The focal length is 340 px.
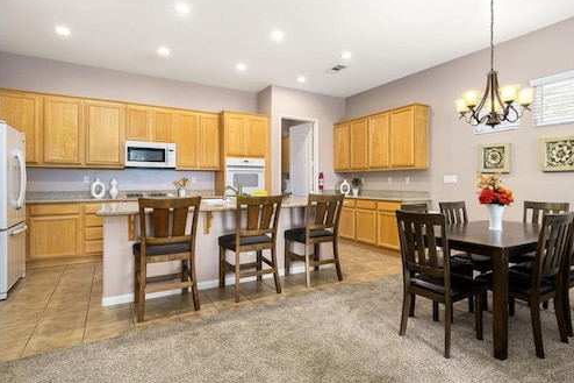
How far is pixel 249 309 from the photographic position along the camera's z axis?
3.11 metres

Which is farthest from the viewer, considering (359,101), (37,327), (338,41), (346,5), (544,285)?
(359,101)

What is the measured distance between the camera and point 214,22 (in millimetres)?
3931

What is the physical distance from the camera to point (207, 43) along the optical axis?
4514mm

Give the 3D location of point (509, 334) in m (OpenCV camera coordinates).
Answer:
(1.69, 1.08, 2.46)

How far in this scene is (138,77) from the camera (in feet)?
19.2

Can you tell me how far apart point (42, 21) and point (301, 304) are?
4.25m

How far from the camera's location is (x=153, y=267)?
3515 millimetres

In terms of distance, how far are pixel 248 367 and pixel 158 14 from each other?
3608 millimetres

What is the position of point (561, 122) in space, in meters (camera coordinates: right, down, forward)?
(3.13, -0.78, 3.60)

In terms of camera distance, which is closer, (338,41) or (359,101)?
(338,41)

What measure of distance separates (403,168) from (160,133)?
4.03 metres

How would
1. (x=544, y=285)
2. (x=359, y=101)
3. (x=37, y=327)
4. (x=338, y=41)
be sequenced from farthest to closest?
(x=359, y=101) > (x=338, y=41) > (x=37, y=327) > (x=544, y=285)

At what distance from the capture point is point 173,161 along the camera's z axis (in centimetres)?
582

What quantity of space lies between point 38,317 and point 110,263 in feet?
2.16

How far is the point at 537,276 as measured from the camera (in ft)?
6.86

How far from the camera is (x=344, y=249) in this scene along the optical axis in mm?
5689

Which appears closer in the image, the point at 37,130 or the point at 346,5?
the point at 346,5

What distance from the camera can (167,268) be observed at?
357cm

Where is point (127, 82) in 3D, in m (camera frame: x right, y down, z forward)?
(-2.59, -1.80, 5.76)

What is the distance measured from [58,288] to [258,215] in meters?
2.39

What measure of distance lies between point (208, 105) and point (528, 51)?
507cm

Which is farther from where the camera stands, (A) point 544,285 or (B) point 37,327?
(B) point 37,327
